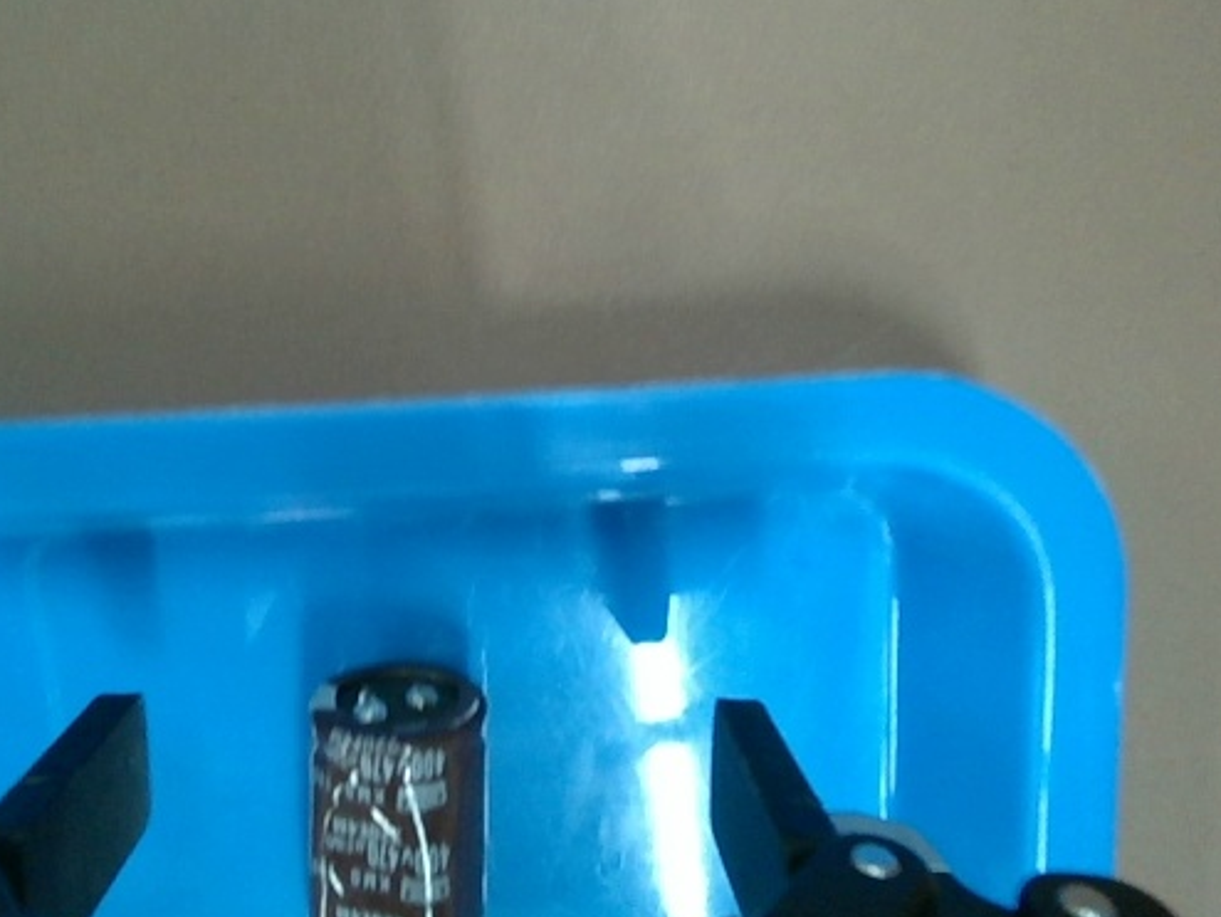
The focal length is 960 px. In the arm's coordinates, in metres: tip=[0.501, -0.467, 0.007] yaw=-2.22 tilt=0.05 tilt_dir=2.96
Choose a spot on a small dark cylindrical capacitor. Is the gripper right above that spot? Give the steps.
Small dark cylindrical capacitor: pixel (396, 727)
Going straight down, the gripper lands at: (429, 753)
Gap right in the image ≈ -0.003 m
Gap up in the image ≈ 0.011 m
Image right, in the arm's axes = (cos(yaw), sin(yaw)) = (cos(-2.22), sin(-2.22)) = (-0.605, -0.797)
Image up, in the arm's axes = (-sin(yaw), cos(yaw)) = (0.797, -0.605)
Move = gap right · image right + gap up · image up = -0.003 · (-0.605, -0.797) + 0.011 · (0.797, -0.605) = (0.011, -0.004) m
Goal = tip + move = (0.501, -0.467) + (0.011, -0.004) = (0.512, -0.471) m
Length of the move = √(0.011² + (-0.004)²) = 0.012 m
Lined up (within 0.02 m)? 0.012 < 0.02, so yes
